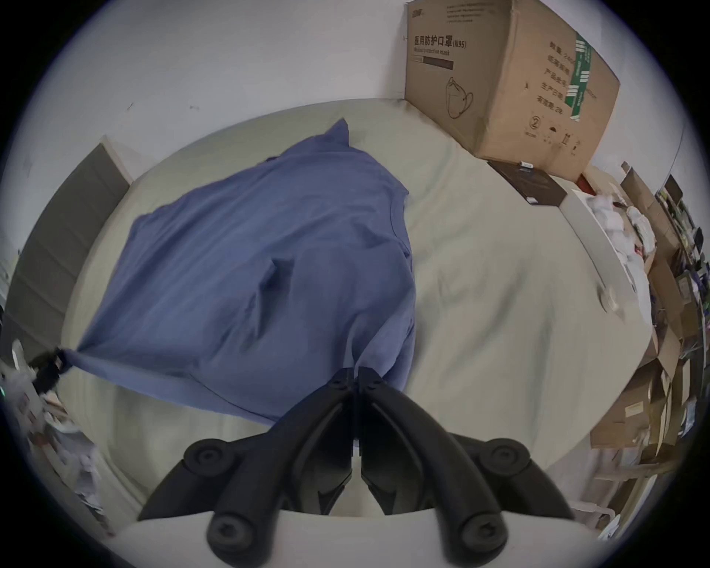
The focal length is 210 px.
Query: Range to the surface at x=300, y=379?
Result: Somewhere near 17.6 centimeters.
Query: Camera-to-surface at x=497, y=409 range?
Result: It's 15.9 centimeters away.
Query: How far is the surface at x=352, y=244 from where the picture was taken?
Result: It's roughly 24.8 centimeters from the lens.
